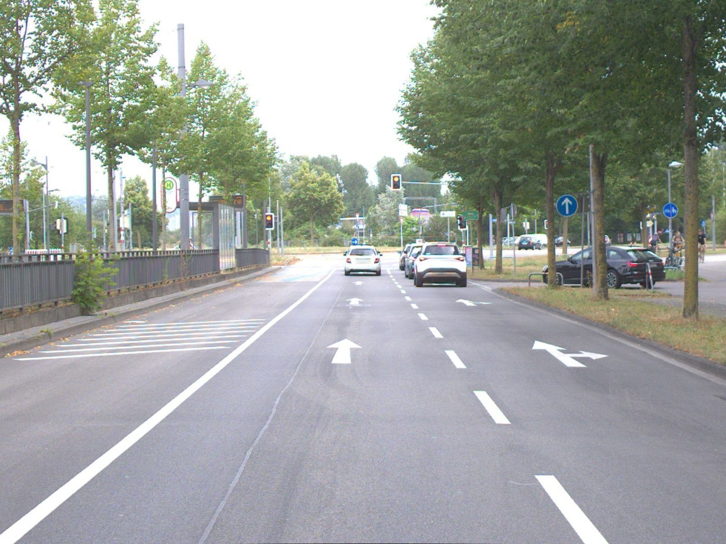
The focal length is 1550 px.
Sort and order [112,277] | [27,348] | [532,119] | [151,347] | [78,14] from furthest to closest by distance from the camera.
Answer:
[532,119]
[112,277]
[78,14]
[151,347]
[27,348]

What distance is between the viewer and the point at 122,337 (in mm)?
24913

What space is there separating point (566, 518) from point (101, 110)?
24896 mm

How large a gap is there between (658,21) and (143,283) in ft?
53.2

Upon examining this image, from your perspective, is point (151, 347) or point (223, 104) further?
point (223, 104)

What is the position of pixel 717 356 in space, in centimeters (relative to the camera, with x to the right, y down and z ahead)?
(453, 107, 1991)

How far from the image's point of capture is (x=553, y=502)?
927 cm

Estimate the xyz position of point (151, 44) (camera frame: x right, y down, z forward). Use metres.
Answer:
(-5.09, -5.46, 37.38)

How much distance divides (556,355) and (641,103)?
1017cm

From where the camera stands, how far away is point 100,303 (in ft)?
97.3

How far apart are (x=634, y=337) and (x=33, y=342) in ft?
32.2

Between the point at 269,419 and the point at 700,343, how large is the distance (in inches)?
392

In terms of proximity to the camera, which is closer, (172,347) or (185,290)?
(172,347)

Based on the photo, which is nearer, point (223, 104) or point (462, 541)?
point (462, 541)

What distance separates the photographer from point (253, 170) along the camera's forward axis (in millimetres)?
67005

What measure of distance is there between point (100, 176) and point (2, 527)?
2453 centimetres

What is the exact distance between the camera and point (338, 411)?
14.1m

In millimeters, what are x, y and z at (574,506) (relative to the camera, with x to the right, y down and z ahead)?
(1240, 1364, 9123)

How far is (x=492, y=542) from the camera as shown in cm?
802

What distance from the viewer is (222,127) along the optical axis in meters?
58.1

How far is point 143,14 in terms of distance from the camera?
37.9m

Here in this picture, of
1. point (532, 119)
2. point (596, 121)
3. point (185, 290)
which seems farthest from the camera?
point (185, 290)

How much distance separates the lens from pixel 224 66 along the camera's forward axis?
57.7m
